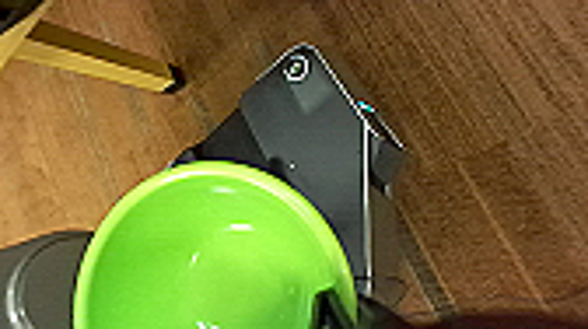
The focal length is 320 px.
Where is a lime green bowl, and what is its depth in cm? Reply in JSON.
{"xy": [215, 253], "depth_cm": 18.3}
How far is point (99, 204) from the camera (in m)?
1.44
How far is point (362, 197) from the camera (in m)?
0.59
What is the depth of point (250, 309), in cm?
17.0
